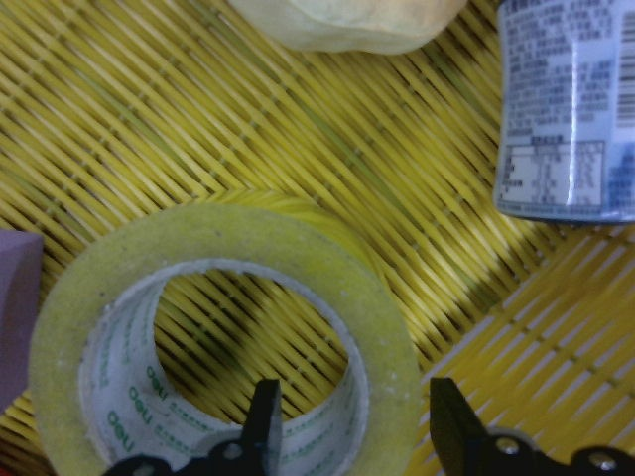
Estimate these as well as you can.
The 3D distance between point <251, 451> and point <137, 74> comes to 128 mm.
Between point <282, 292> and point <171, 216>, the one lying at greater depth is point <282, 292>.
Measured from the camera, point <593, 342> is 145 mm away.
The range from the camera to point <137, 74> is 160 mm.
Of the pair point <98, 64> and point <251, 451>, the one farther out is point <98, 64>.
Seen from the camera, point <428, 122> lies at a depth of 161 mm.
